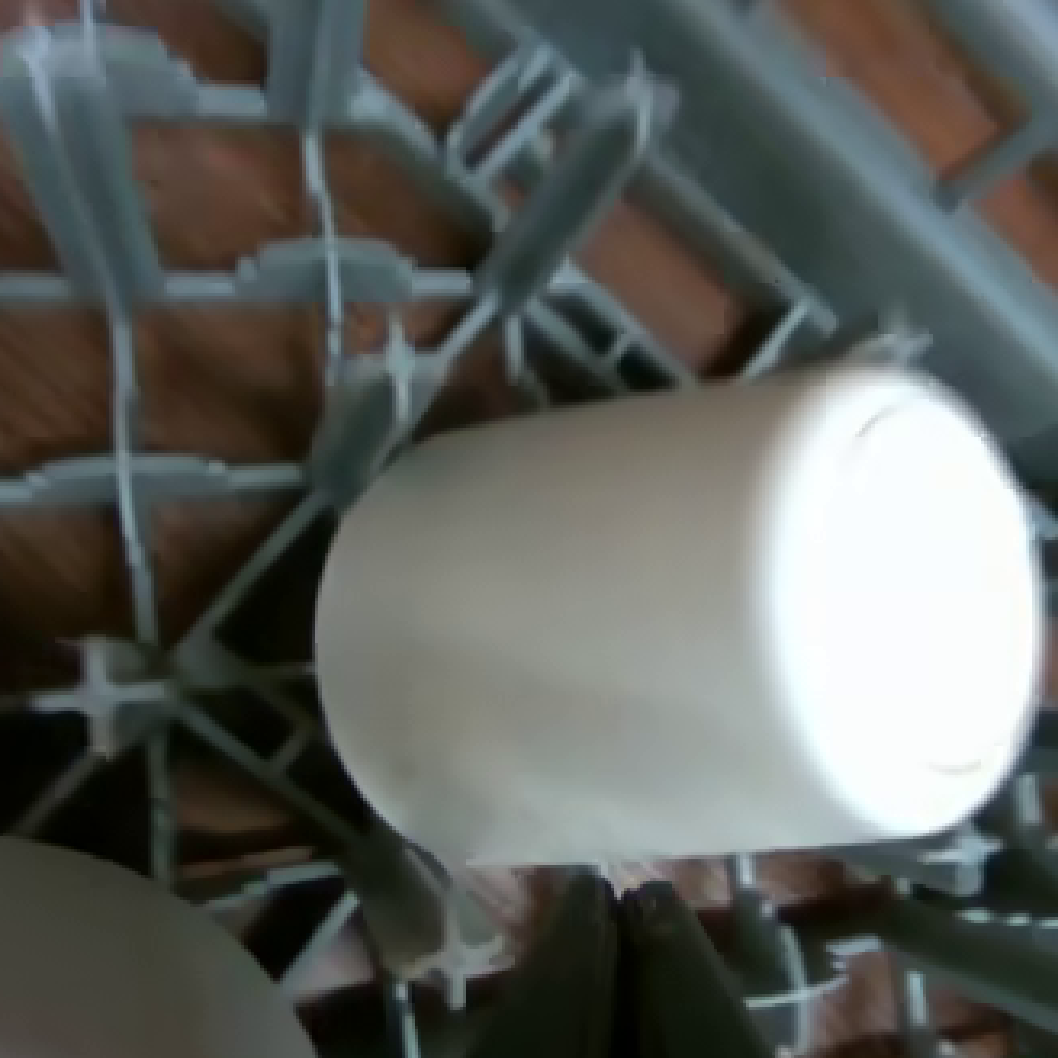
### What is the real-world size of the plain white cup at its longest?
roughly 0.103 m

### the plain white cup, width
roughly 0.061 m

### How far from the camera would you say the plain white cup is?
roughly 0.122 m

